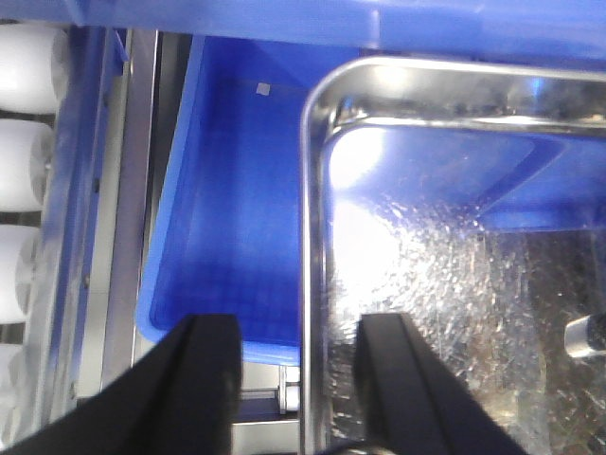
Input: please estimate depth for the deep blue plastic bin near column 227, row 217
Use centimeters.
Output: Approximately 70.1cm.
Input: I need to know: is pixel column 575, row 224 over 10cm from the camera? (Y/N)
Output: Y
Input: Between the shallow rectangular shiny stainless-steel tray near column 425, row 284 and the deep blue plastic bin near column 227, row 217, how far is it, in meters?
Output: Somewhere around 0.528m.
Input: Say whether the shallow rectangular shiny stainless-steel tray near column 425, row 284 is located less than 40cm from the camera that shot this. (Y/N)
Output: Y
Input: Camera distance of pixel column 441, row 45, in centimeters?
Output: The camera is 17.5cm from pixel column 441, row 45.
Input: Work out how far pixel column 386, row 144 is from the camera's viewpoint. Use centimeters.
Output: I'd estimate 19.4cm.
